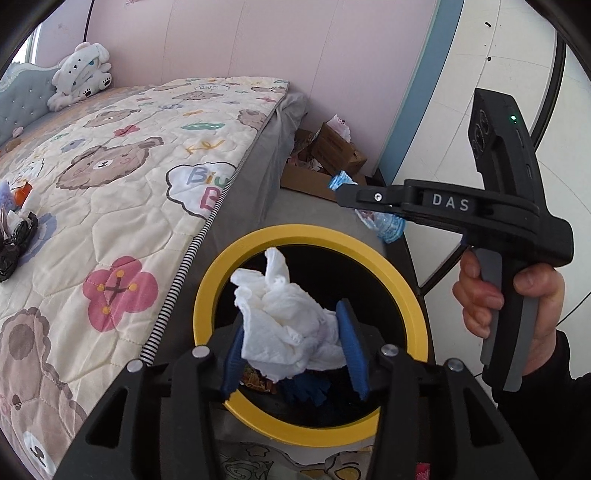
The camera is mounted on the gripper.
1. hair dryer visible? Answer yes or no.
no
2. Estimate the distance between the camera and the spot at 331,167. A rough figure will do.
approximately 135cm
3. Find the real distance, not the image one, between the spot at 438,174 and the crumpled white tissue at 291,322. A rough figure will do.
approximately 98cm
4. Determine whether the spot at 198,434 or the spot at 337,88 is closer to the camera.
the spot at 198,434
